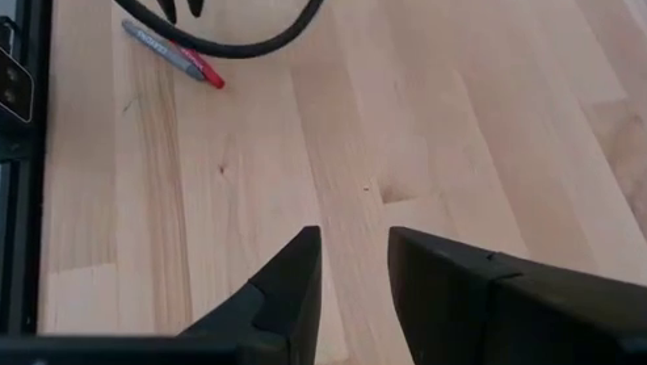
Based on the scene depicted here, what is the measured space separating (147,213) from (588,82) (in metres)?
0.38

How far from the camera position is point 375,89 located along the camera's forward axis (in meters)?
0.35

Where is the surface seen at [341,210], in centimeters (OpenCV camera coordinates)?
(1.3, 2.0, 31.1)

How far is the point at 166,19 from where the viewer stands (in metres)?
0.36

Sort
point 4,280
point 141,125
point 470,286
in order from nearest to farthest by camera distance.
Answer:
1. point 470,286
2. point 4,280
3. point 141,125

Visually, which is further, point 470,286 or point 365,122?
point 365,122

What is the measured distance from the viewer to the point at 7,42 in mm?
312

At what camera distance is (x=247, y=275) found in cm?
28.9

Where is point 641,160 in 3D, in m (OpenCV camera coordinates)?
(0.255, -0.017, 0.345)

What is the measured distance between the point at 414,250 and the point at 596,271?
11.00 inches

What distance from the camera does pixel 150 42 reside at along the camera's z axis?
0.35 m

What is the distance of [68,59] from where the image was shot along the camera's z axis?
0.34 meters

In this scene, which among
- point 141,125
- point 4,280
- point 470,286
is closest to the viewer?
point 470,286

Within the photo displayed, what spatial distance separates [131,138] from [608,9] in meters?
0.44

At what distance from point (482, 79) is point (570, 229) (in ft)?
0.45

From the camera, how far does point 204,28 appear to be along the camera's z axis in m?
0.36

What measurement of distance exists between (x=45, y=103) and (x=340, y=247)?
0.25m

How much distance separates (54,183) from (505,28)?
1.284 feet

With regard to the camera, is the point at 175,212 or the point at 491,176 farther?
the point at 491,176

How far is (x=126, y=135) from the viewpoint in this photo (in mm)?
321

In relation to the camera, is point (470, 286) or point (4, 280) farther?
point (4, 280)

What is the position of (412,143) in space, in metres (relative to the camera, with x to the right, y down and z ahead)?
(0.069, -0.030, 0.336)

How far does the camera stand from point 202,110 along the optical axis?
0.33 meters
